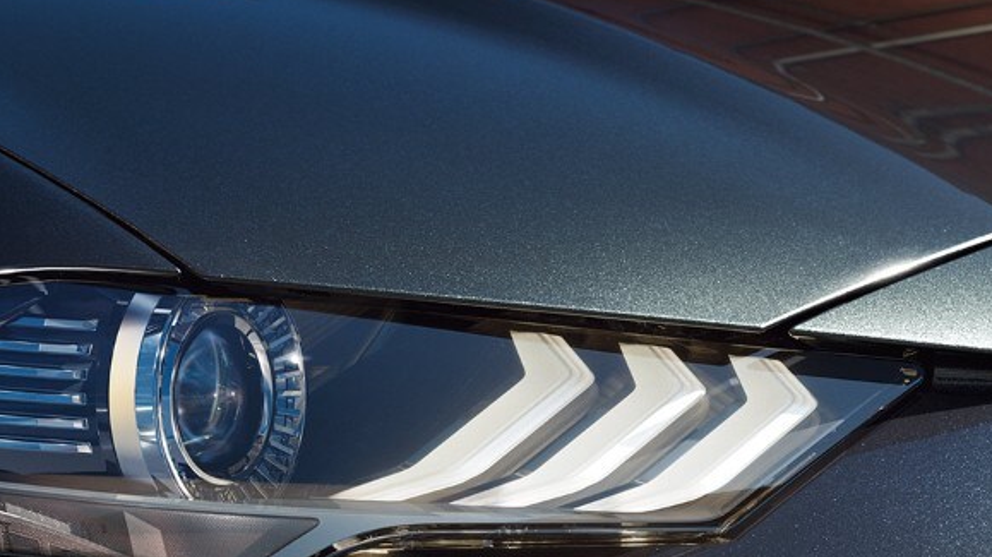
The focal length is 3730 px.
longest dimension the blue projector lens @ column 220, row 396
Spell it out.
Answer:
seven centimetres
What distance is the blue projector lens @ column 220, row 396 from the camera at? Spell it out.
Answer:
one hundred sixty-three centimetres
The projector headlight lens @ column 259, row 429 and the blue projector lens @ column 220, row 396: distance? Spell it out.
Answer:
two centimetres
